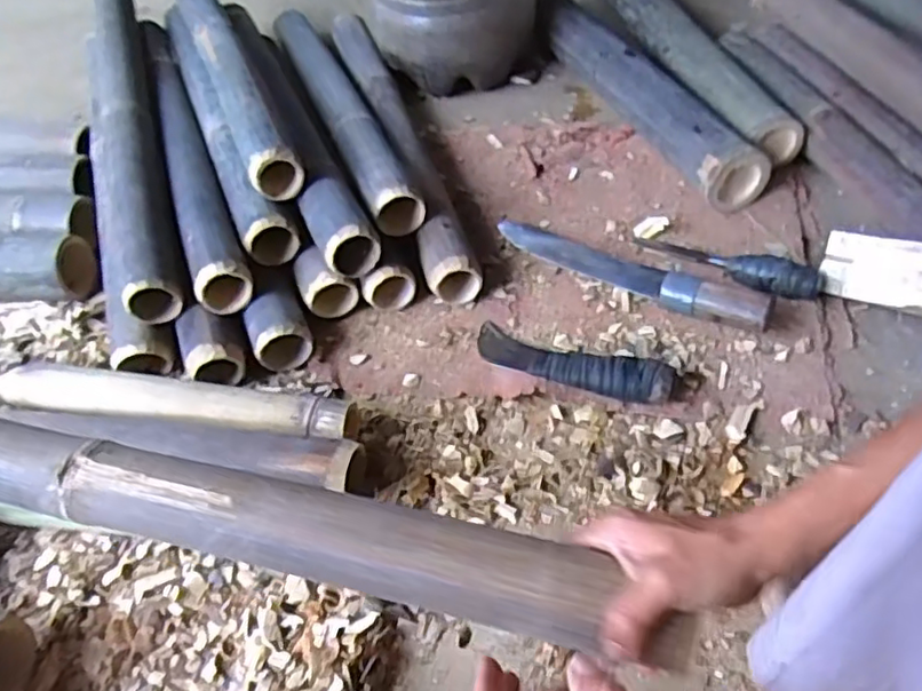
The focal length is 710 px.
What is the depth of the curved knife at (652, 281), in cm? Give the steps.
Edge pixels: (504, 237), (770, 316)
True size across the line of sight ≈ 30.8 cm
Apparent size = √((770 - 504)² + (316 - 237)²) = 277 px
Depth = focal length × true size / apparent size = 710 × 30.8 / 277 = 78.9 cm
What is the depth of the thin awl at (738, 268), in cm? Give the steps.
Edge pixels: (634, 242), (823, 284)
True size across the line of sight ≈ 21.2 cm
Apparent size = √((823 - 634)² + (284 - 242)²) = 194 px
Depth = focal length × true size / apparent size = 710 × 21.2 / 194 = 77.6 cm
